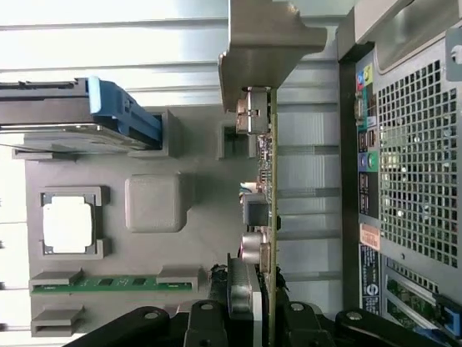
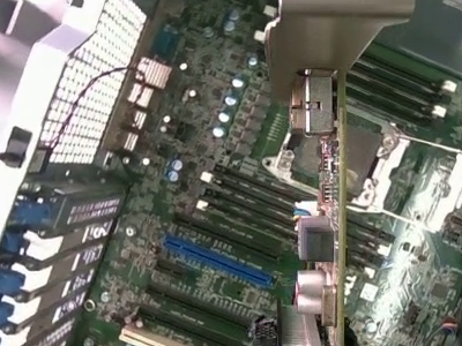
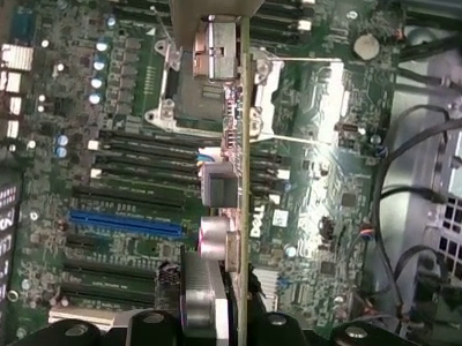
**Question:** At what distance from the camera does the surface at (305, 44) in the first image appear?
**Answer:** Its depth is about 0.087 m.

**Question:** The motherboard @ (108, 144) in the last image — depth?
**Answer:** It's about 0.350 m away.

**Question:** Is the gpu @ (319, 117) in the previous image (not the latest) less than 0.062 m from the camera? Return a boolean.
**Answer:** false

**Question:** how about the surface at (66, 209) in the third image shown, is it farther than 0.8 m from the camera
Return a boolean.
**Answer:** false

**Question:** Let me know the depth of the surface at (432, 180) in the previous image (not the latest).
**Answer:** Maybe 0.347 m.

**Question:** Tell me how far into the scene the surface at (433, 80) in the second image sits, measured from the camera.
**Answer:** Roughly 0.342 m from the viewpoint.

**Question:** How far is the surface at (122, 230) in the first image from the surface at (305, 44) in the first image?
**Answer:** About 0.259 m.

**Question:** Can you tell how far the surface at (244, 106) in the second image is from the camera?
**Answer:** It's 0.364 m away.

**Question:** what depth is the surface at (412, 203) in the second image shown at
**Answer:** 0.347 m.

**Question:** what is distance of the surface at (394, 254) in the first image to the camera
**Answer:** Its depth is about 0.228 m.

